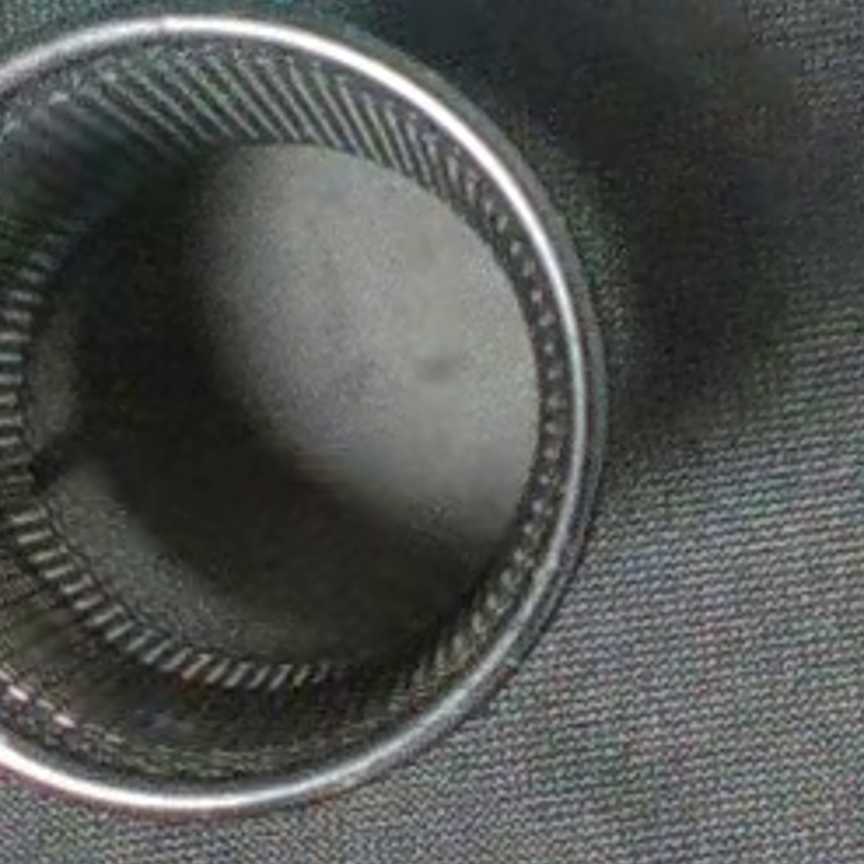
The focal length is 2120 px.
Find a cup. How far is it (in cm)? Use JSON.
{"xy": [201, 411], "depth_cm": 31.6}
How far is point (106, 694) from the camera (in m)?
0.265
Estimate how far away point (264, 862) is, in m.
0.320
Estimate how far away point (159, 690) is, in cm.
27.9
